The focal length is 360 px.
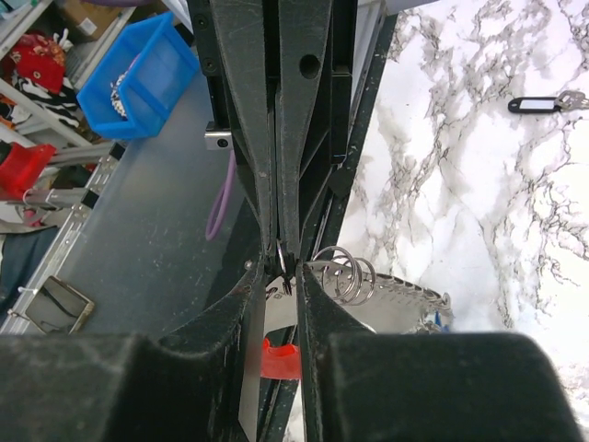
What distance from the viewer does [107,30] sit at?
71.69 inches

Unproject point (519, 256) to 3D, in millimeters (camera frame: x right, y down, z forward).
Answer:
(193, 29, 310)

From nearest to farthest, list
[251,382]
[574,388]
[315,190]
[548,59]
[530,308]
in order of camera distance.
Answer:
[251,382] → [315,190] → [574,388] → [530,308] → [548,59]

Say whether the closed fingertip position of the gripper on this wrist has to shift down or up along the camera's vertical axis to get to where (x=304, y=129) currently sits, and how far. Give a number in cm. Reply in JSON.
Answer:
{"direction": "up", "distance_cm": 5.6}

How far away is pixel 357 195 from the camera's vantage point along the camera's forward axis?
0.423 metres

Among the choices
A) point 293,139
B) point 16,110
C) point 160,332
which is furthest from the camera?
point 16,110

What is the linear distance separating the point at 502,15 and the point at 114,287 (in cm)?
65.9

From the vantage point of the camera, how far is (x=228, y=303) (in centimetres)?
10.2

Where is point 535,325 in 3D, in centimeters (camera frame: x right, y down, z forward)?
(18.8, 8.1, 28.2)

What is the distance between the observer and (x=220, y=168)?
0.569 metres

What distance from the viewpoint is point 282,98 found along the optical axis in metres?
0.141

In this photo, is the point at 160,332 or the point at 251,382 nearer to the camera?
the point at 251,382

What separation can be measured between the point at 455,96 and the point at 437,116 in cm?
3.3

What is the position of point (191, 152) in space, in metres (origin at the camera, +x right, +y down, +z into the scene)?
(-0.183, -0.123, 0.629)

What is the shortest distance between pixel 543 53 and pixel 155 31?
0.695m

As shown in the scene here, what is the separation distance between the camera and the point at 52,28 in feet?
5.642

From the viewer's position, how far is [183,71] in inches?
29.31

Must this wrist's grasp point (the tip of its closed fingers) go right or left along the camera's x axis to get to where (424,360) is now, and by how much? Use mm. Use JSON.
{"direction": "right", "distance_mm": 18}

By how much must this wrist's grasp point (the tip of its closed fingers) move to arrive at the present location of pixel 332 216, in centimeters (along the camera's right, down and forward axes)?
(4.8, -2.7, 28.0)

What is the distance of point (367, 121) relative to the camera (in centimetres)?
47.4

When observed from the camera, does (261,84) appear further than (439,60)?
No

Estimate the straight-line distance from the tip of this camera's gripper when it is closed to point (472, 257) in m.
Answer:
0.245

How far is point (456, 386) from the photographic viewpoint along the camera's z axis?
31 mm

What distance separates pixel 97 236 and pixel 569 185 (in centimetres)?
69.1

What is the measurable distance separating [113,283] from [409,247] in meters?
0.450

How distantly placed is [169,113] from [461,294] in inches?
25.31
